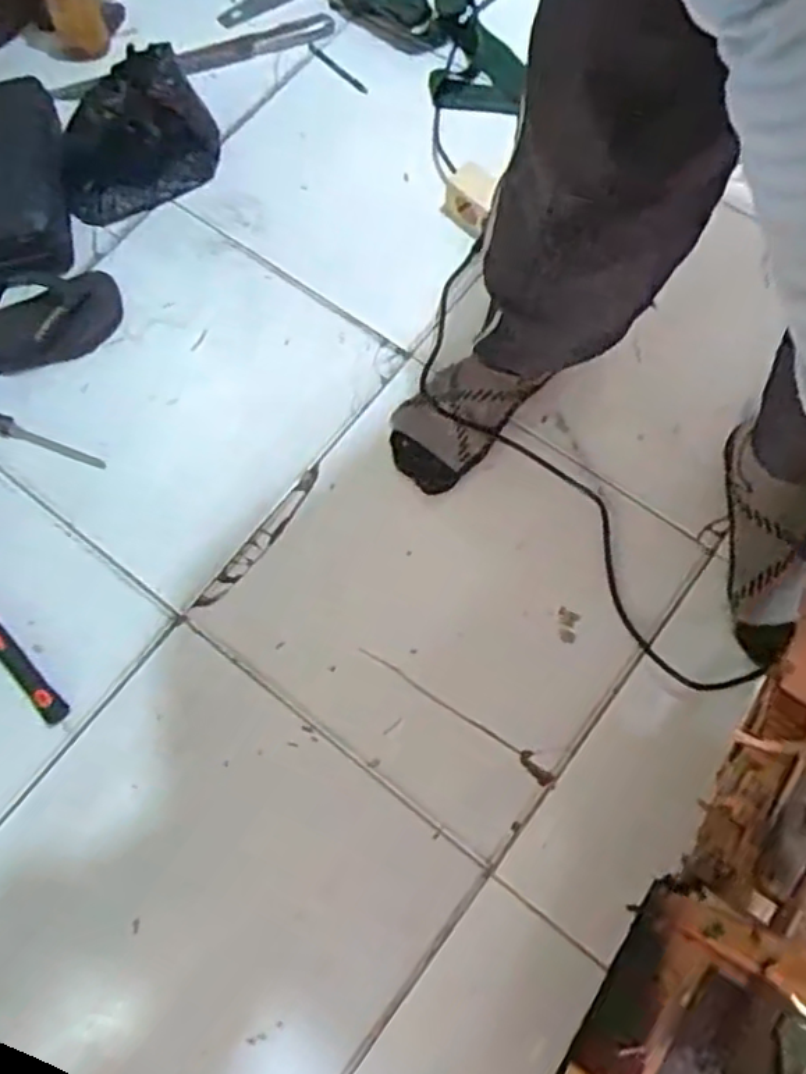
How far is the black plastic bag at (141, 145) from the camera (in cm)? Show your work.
Endpoints: (65, 196), (216, 121)
Physical span ~ 20.4 cm
Apparent span = sqrt((216 - 65)**2 + (196 - 121)**2) = 169 px
Focal length ~ 820 px
Distance from the camera = focal length * physical span / apparent span = 820 * 20.4 / 169 = 99.0 cm
